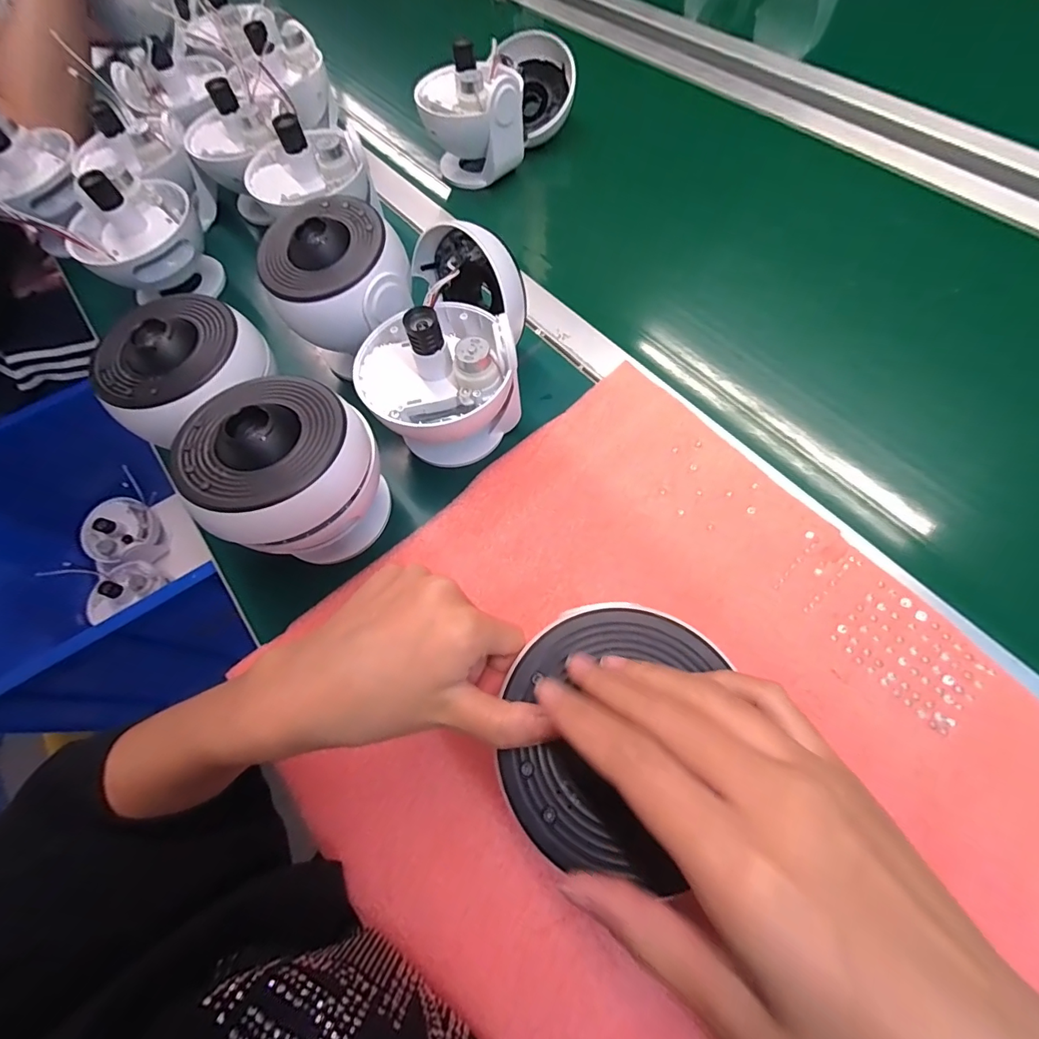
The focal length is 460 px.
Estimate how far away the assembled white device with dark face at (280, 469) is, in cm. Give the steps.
Opposite edges: (171, 478), (385, 479)
Real size ≈ 14.8 cm
Apparent size = √((385 − 171)² + (479 − 478)²) = 214 px
Distance from the camera = focal length × real size / apparent size = 460 × 14.8 / 214 = 31.8 cm
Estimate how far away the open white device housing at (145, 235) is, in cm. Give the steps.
Opposite edges: (66, 242), (204, 242)
Real size ≈ 14.0 cm
Apparent size = 204 − 66 = 138 px
Distance from the camera = focal length × real size / apparent size = 460 × 14.0 / 138 = 46.7 cm
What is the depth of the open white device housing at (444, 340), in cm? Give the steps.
Opposite edges: (452, 220), (451, 468)
Real size ≈ 20.2 cm
Apparent size = √((452 − 451)² + (468 − 220)²) = 248 px
Distance from the camera = focal length × real size / apparent size = 460 × 20.2 / 248 = 37.5 cm
